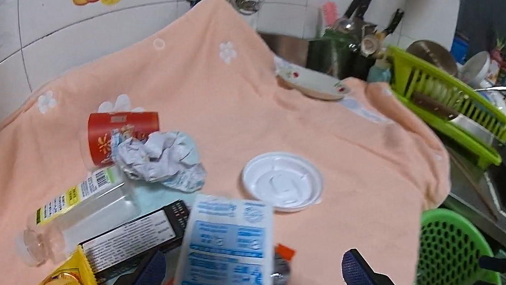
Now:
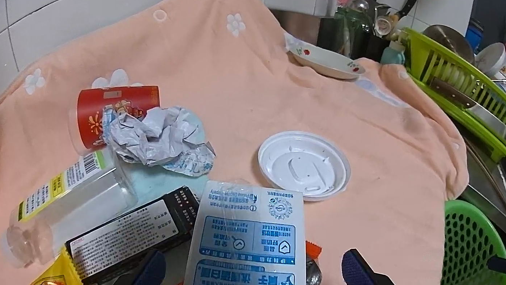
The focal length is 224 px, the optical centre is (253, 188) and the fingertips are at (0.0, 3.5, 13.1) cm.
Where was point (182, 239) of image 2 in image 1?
[178, 242]
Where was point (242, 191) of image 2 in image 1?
[224, 201]
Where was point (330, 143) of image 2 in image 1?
[308, 162]
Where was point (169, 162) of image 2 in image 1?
[168, 179]
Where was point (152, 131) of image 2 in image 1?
[153, 152]
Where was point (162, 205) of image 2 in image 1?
[162, 215]
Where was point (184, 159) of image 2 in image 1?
[180, 177]
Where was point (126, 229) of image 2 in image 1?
[131, 234]
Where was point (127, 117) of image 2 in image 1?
[132, 141]
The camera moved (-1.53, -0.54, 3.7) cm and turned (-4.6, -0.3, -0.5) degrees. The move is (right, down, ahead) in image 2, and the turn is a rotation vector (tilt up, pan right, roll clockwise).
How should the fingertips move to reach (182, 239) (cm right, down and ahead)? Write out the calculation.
Same point in image 1: (178, 242)
Lens distortion: small
Without the rotation = (178, 242) rotated by (4.6, 0.3, 0.5) degrees = (180, 223)
Parallax in y = 223 - 239 = -16 px
Pixels from centre = 223 - 188 = 35 px
Depth = (focal length * move down - pixels from centre * move ahead) / parallax = (224 * (-0.54) - 35 * 3.7) / (-16) = (-120.96 - 129.5) / (-16) = -250.46 / (-16) = 15.7 cm
Right of the camera ≈ -5.3 cm
Down from the camera ≈ 3.8 cm
Offset = (right, down, depth) - fingertips = (-5.3, 3.8, 15.7) - (0.0, 3.5, 13.1) = (-5.3, 0.3, 2.6) cm
Between the fingers? no
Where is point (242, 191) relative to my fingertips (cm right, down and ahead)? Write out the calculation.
Same point in image 1: (224, 201)
Lens distortion: small
Without the rotation = (224, 201) rotated by (4.6, 0.3, 0.5) degrees = (225, 183)
Parallax in x = 225 - 242 = -17 px
Pixels from centre = 225 - 253 = -28 px
Depth = (focal length * move right - pixels from centre * move ahead) / parallax = (224 * (-1.53) - (-28) * 3.7) / (-17) = (-342.72 - (-103.6)) / (-17) = -239.12 / (-17) = 14.1 cm
Right of the camera = (x - centre x) * depth / focal length = (242 - 253) * 14.1 / 224 = -0.7 cm
Down from the camera = (y - centre y) * depth / focal length = (191 - 188) * 14.1 / 224 = 0.2 cm
Offset = (right, down, depth) - fingertips = (-0.7, 0.2, 14.1) - (0.0, 3.5, 13.1) = (-0.7, -3.3, 1.0) cm
Between the fingers? no
